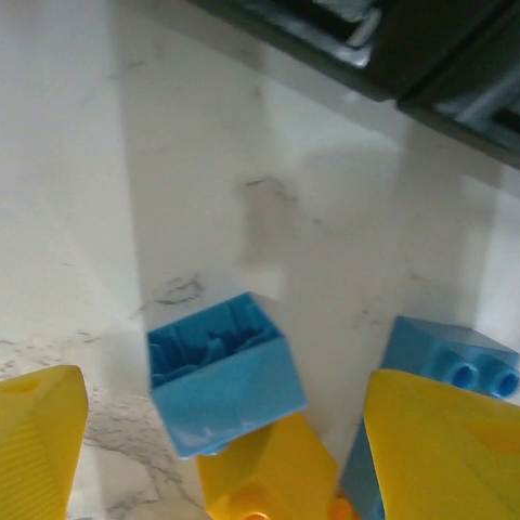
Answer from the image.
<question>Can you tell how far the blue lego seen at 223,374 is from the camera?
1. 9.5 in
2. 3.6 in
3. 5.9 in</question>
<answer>2.</answer>
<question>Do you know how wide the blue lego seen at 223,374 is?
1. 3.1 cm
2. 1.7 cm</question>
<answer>1.</answer>
